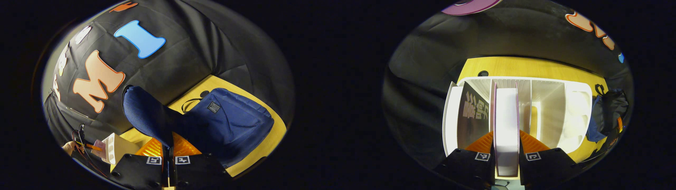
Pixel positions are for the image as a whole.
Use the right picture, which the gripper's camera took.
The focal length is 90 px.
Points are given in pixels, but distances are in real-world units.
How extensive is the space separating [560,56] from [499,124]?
1.417ft

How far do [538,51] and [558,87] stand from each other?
239 mm

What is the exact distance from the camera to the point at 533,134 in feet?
0.954

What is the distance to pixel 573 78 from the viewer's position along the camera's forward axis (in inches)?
14.38

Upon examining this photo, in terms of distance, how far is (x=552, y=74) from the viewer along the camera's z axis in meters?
0.374

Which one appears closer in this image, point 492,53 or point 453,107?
point 453,107

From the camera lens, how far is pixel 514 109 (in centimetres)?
12.5

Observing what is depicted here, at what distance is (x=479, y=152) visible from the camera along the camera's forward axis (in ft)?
0.225

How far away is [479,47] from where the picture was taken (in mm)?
307

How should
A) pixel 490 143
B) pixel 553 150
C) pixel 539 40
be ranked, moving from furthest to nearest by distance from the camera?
pixel 539 40
pixel 490 143
pixel 553 150

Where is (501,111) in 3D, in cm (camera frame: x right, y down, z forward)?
(-0.8, 2.4, 12.4)

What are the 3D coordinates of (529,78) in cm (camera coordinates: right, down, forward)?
(4.8, -4.5, 17.1)

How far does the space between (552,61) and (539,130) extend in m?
0.419

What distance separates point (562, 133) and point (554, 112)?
0.075 m

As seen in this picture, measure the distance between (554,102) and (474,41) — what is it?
0.395m

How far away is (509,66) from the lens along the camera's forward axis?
0.384 m

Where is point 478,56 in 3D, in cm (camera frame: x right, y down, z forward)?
(-15.2, -25.2, 39.3)

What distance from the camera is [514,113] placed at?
4.81 inches

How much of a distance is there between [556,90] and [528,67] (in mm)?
231

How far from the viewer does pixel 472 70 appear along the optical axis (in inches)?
15.05

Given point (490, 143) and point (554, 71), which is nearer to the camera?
point (490, 143)

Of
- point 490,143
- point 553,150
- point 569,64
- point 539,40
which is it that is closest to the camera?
point 553,150

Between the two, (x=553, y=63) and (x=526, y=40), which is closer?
(x=526, y=40)
